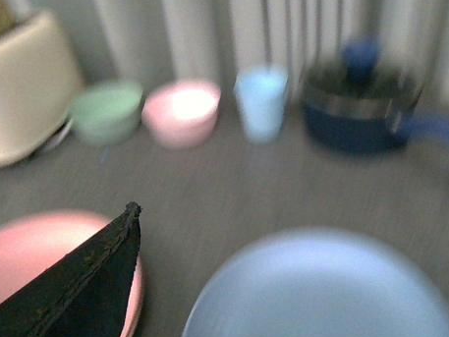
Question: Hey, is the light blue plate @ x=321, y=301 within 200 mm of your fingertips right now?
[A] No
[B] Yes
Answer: [A] No

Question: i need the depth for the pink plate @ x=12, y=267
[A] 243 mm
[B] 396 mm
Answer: [B] 396 mm

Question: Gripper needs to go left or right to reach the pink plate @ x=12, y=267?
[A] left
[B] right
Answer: [A] left

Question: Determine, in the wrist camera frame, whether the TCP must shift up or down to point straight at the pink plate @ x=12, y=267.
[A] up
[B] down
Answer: [B] down

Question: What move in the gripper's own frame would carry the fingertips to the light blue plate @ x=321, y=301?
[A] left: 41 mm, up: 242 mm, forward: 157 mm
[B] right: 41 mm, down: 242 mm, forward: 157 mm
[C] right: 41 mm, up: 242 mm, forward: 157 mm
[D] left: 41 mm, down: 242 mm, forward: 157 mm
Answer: [B] right: 41 mm, down: 242 mm, forward: 157 mm

